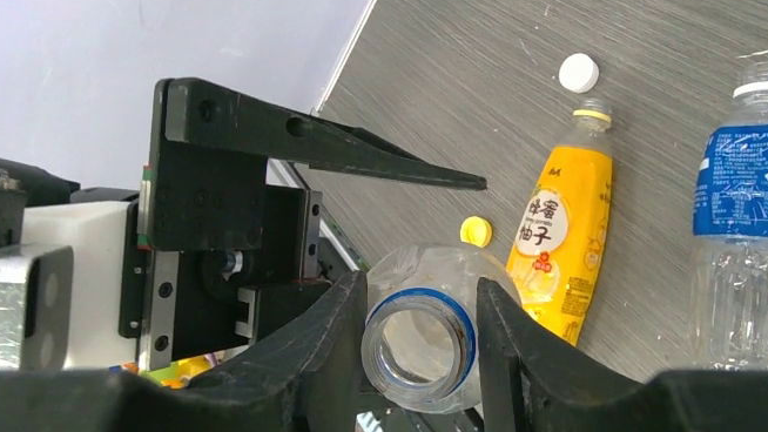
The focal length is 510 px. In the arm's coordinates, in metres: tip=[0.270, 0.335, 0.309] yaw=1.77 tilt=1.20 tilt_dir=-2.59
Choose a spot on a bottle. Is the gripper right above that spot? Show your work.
Bottle: pixel (755, 221)
Spot straight below the gripper: (420, 285)
Offset right in the picture ≈ 0.054 m
Offset up in the picture ≈ 0.048 m
Picture right, in the arm's axes = (cos(yaw), sin(yaw)) = (cos(1.77), sin(1.77)) = (-0.198, 0.980)
Picture up, in the arm's axes = (-sin(yaw), cos(yaw)) = (-0.980, -0.198)
Move = offset right * picture right + offset up * picture up = 0.054 * (-0.198, 0.980) + 0.048 * (-0.980, -0.198) = (-0.058, 0.043) m
Goal = tip + move = (0.270, 0.335) + (-0.058, 0.043) = (0.212, 0.378) m
Distance to move = sqrt((-0.058)^2 + 0.043^2) = 0.072 m
Lined up (within 0.02 m)? 0.072 >= 0.02, so no
